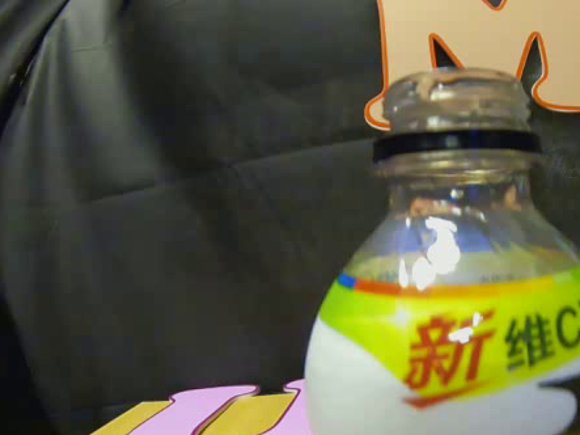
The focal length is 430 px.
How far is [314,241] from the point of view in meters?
0.639

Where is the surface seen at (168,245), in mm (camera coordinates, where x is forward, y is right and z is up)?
(732, -221, -44)

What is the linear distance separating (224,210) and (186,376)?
33.3 cm

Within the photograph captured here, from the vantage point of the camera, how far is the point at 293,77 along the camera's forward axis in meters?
0.656

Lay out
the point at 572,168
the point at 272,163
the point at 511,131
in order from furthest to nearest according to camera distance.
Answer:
the point at 272,163
the point at 572,168
the point at 511,131

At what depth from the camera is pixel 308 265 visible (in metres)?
0.644

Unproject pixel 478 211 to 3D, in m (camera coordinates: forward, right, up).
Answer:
(0.068, 0.032, 0.002)

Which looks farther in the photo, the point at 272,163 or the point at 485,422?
the point at 272,163

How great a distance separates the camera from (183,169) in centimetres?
73.0

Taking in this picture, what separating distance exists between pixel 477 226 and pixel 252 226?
618 millimetres

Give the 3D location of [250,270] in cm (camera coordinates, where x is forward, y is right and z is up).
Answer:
(67.7, -6.5, -9.1)

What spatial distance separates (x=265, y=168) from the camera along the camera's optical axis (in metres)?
0.670

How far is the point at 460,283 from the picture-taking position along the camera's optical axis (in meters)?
0.060

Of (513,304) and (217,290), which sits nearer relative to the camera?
(513,304)

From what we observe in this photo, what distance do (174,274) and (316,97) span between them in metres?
0.395

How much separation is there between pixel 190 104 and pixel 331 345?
741 mm

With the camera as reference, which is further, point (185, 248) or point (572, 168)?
point (185, 248)

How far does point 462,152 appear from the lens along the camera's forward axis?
0.069m

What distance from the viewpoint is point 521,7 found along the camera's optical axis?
51.8 centimetres

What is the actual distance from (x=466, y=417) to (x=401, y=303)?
2.3 cm

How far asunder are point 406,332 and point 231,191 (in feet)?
2.120

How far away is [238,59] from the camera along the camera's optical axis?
2.306 feet

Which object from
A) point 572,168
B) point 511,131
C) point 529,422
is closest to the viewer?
point 529,422
